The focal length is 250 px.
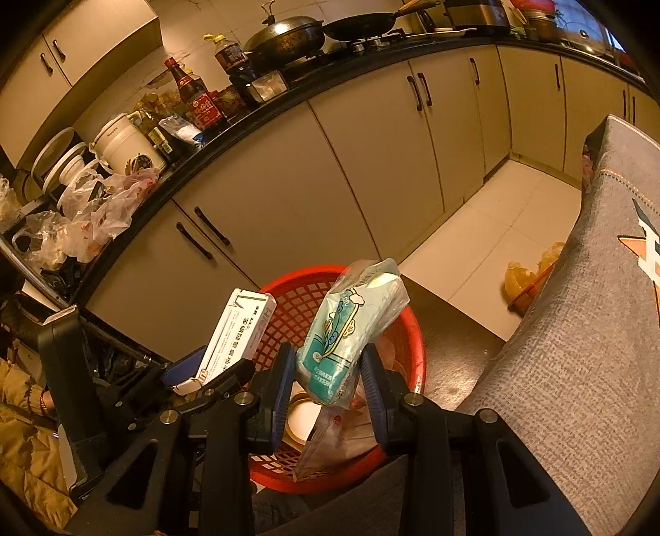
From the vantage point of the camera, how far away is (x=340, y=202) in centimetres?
71.0

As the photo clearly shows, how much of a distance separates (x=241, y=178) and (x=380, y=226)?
1.651 ft

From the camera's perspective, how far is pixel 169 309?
601mm

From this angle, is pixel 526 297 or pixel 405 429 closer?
pixel 405 429

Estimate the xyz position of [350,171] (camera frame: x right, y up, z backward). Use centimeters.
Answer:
(7.4, 32.0, -66.7)

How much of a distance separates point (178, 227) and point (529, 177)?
5.264 ft

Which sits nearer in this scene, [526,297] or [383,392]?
[383,392]

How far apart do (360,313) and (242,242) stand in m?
0.56

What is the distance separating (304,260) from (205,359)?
22.65 inches

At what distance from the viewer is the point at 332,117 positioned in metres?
0.55

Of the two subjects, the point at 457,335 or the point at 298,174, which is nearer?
the point at 457,335

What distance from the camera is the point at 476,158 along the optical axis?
927 millimetres

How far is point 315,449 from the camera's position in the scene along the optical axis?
0.12 m

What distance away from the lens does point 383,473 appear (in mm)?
86

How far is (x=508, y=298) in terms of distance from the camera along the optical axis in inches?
29.52

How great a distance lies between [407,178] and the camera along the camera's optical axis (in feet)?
2.59

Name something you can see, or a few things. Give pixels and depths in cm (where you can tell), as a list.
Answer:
- medicine box (237,334): 19.9 cm
- yellow bag (528,276): 64.0 cm
- sleeve (20,389)
- red basket (413,326): 17.3 cm
- tiled floor (495,223): 93.7 cm
- grey patterned tablecloth (578,330)

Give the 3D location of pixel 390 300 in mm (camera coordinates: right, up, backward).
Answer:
(33, -8, -125)
